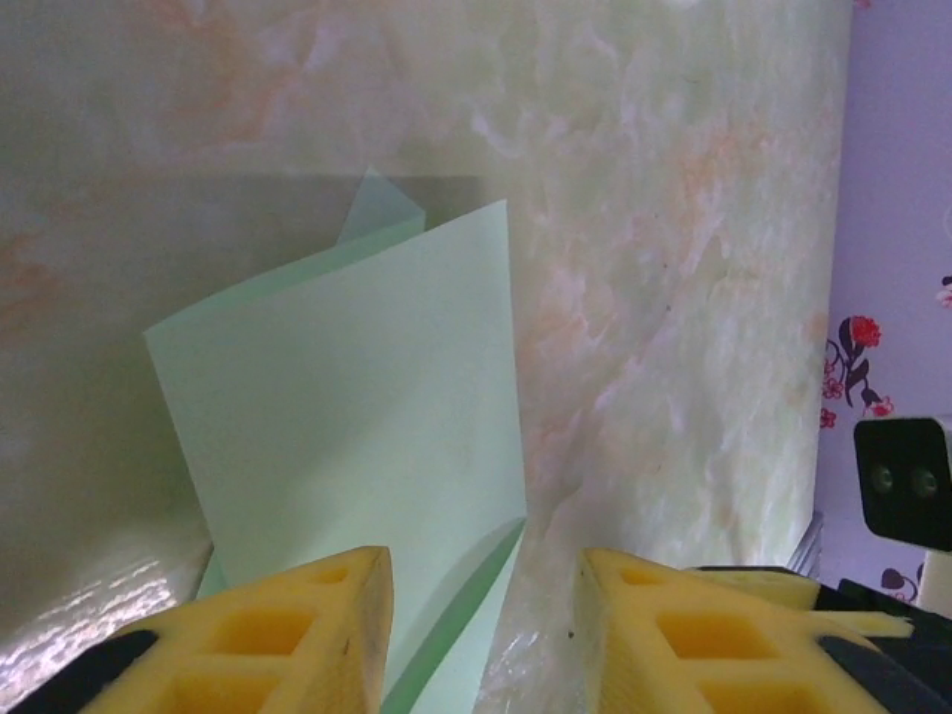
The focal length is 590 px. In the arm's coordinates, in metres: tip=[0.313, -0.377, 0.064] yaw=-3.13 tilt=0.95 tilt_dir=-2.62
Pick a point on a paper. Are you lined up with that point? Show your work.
Paper: at (338, 387)
Going straight down, the gripper lands at: (318, 480)
Offset right in the picture ≈ 0.004 m
Offset up in the picture ≈ 0.020 m
Picture right, in the arm's axes = (cos(yaw), sin(yaw)) = (cos(-3.13), sin(-3.13)) = (-1.000, -0.012)
Picture up, in the arm's axes = (-sin(yaw), cos(yaw)) = (0.012, -1.000)
Move = offset right × picture right + offset up × picture up = 0.004 × (-1.000, -0.012) + 0.020 × (0.012, -1.000) = (-0.004, -0.020) m
Target = tip + move = (0.313, -0.377) + (-0.004, -0.020) = (0.309, -0.397) m
Distance to move = √((-0.004)² + (-0.020)²) = 0.02040 m
Lined up (within 0.02 m)? 0.02040 ≥ 0.02, so no
